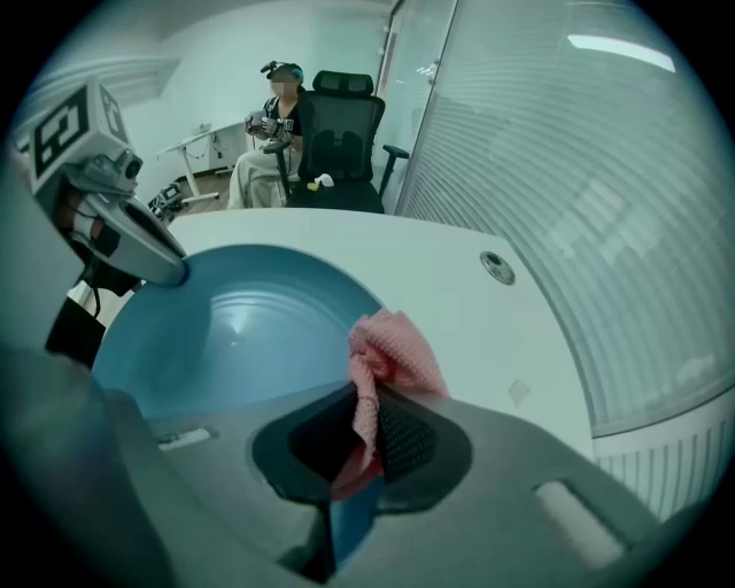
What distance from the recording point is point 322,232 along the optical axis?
0.197 m

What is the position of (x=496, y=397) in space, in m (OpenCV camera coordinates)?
(0.112, 0.093, 0.120)

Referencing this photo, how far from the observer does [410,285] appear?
6.91 inches

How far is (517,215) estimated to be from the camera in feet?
0.944

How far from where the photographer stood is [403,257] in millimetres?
197

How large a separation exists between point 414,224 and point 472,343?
0.181m

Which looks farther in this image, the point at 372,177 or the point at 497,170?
the point at 372,177

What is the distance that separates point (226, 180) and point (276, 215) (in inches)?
111.26

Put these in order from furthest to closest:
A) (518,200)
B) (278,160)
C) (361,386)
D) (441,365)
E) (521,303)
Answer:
(278,160)
(518,200)
(521,303)
(441,365)
(361,386)

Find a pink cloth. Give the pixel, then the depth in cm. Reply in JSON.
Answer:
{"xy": [393, 351], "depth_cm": 9.8}

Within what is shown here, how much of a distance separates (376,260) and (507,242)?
0.957 feet

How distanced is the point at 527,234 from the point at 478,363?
315mm

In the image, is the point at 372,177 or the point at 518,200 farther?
the point at 372,177

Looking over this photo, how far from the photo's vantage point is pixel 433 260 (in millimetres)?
205

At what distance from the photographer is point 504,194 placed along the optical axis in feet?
1.021

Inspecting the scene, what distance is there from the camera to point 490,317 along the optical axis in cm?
17.0

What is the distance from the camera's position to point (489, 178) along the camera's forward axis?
0.345m

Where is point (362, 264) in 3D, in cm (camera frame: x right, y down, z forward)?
(-0.9, -3.0, 17.9)
